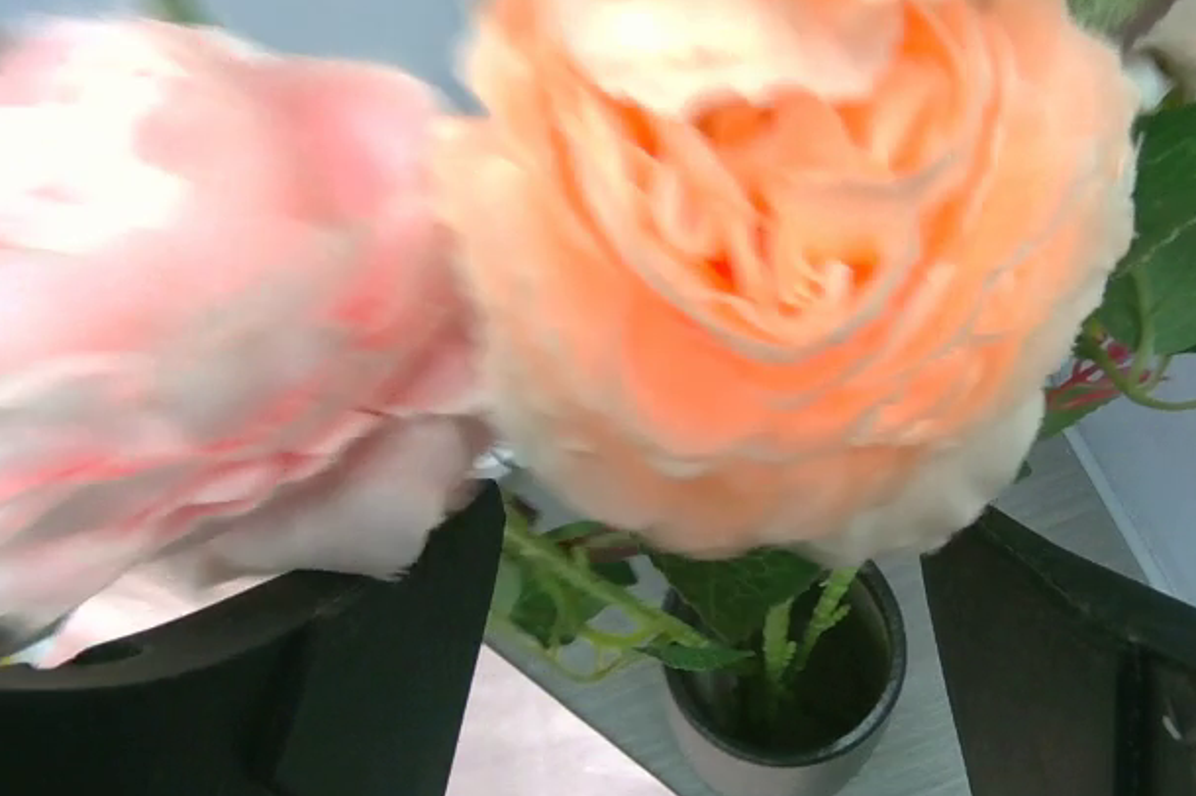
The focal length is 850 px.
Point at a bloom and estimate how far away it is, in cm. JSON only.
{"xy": [185, 322], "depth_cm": 7.7}
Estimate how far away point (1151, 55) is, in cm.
11.0
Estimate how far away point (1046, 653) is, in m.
0.093
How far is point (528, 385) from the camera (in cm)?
7.6
